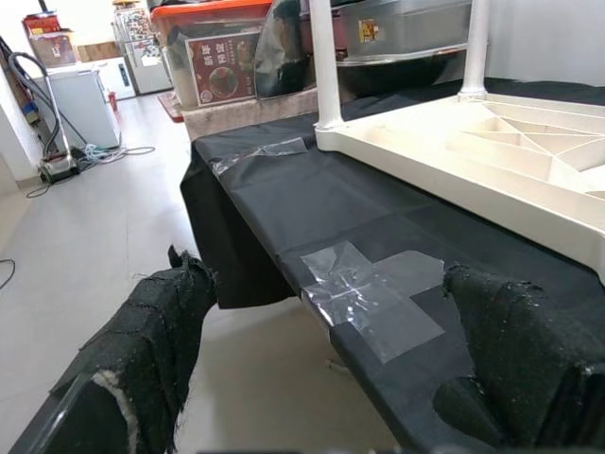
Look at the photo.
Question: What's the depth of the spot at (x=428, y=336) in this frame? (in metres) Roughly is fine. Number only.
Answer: 0.29

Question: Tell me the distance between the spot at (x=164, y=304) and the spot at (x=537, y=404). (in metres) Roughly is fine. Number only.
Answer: 0.07

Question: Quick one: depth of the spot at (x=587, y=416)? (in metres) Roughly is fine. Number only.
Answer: 0.06

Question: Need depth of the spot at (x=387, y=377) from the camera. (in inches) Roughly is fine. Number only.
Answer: 10

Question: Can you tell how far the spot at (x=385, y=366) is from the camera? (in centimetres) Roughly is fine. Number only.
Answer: 27

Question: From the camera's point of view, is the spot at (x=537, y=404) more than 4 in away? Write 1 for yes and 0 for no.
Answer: 0

